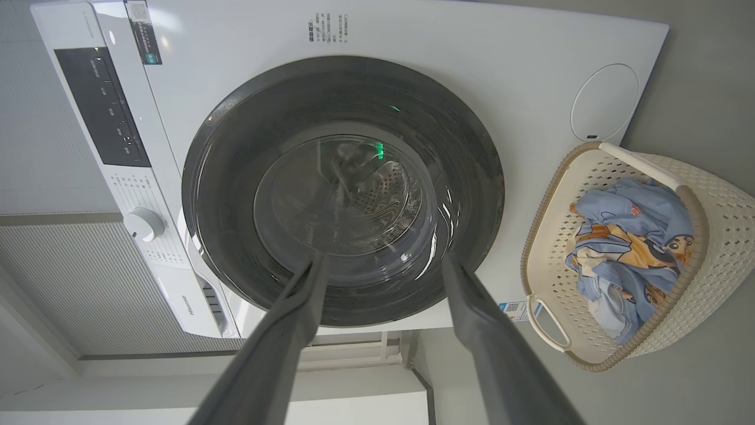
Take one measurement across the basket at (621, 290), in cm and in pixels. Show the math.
Physical size ≈ 28.7 cm
Edge pixels: (585, 369), (681, 161)
Size in pixels = √((681 − 585)² + (369 − 161)²) = 229 px
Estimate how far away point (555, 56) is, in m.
0.36
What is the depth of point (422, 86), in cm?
31.9
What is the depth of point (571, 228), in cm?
47.7
